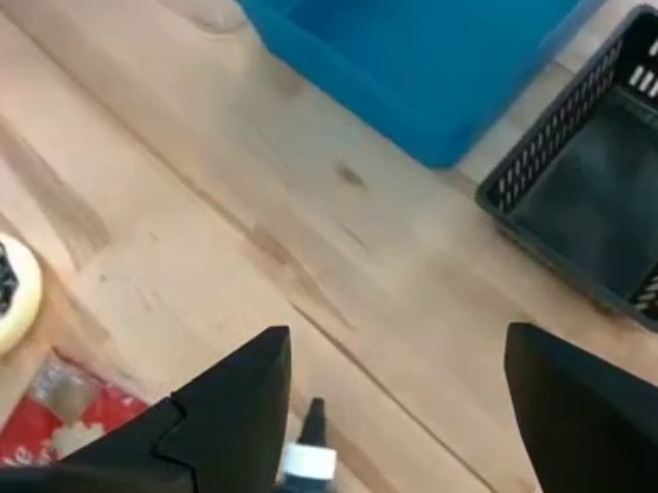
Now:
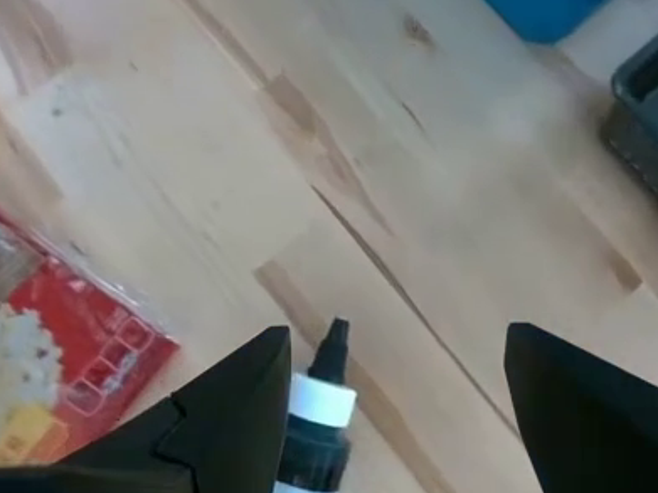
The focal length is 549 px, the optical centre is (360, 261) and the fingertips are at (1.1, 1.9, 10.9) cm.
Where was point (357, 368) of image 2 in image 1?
[336, 433]
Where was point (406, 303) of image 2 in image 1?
[371, 381]
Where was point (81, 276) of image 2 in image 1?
[129, 394]
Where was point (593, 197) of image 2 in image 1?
[501, 275]
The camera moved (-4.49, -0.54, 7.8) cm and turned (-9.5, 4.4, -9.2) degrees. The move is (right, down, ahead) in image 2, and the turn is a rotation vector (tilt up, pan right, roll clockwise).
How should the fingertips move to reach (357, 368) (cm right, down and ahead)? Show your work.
In image 1: (336, 433)
Lens distortion: small
Without the rotation = (336, 433) rotated by (9.5, -4.4, 9.2) degrees = (276, 329)
Shift in x = 276 − 357 = -81 px
Pixels from centre = 276 − 360 = -84 px
Depth = (focal length × move right − pixels from centre × move ahead) / shift = (549 × (-4.49) − (-84) × 7.8) / (-81) = (-2465.01 − (-655.2)) / (-81) = -1809.81 / (-81) = 22.3 cm
Right of the camera = (x − centre x) × depth / focal length = (357 − 360) × 22.3 / 549 = -0.1 cm
Down from the camera = (y − centre y) × depth / focal length = (368 − 261) × 22.3 / 549 = 4.3 cm
From the fingertips = (right, down, depth) − fingertips = (-0.1, 4.3, 22.3) − (1.1, 1.9, 10.9) = (-1.2, 2.4, 11.4) cm
Between the fingers? no
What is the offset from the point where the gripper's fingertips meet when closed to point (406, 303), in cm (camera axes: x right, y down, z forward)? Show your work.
In image 1: (371, 381)
Lens distortion: small
Without the rotation = (371, 381) rotated by (9.5, -4.4, 9.2) degrees = (317, 286)
Shift in x = 317 − 406 = -89 px
Pixels from centre = 317 − 360 = -43 px
Depth = (focal length × move right − pixels from centre × move ahead) / shift = (549 × (-4.49) − (-43) × 7.8) / (-89) = (-2465.01 − (-335.4)) / (-89) = -2129.61 / (-89) = 23.9 cm
Right of the camera = (x − centre x) × depth / focal length = (406 − 360) × 23.9 / 549 = 2.0 cm
Down from the camera = (y − centre y) × depth / focal length = (303 − 261) × 23.9 / 549 = 1.8 cm
From the fingertips = (right, down, depth) − fingertips = (2.0, 1.8, 23.9) − (1.1, 1.9, 10.9) = (0.9, -0.1, 13.0) cm
Between the fingers? no
